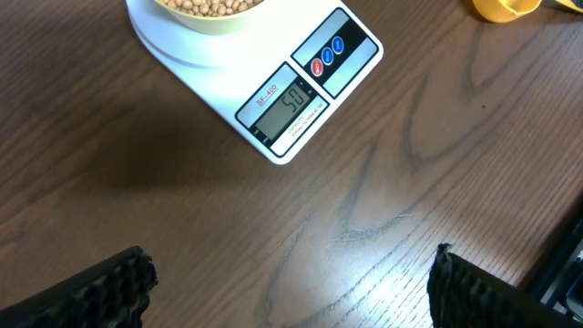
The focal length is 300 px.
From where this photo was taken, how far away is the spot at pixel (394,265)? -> 0.275m.
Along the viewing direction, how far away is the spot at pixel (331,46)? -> 0.269m.
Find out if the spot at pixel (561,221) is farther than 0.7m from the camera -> No.
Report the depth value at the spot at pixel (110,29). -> 0.273m.
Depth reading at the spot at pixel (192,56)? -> 0.242m.
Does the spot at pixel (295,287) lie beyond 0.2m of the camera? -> Yes.
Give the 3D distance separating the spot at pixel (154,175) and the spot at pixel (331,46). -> 0.197m.
